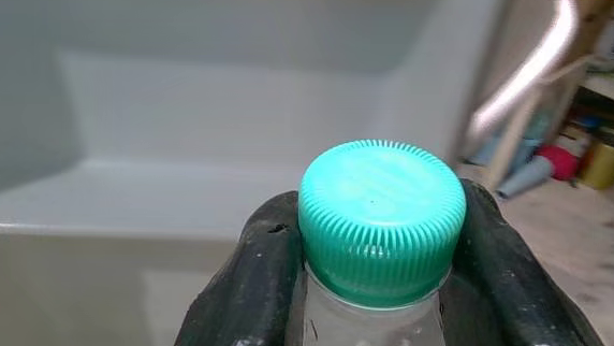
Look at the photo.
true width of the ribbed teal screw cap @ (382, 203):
3 centimetres
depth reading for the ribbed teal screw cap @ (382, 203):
8 centimetres
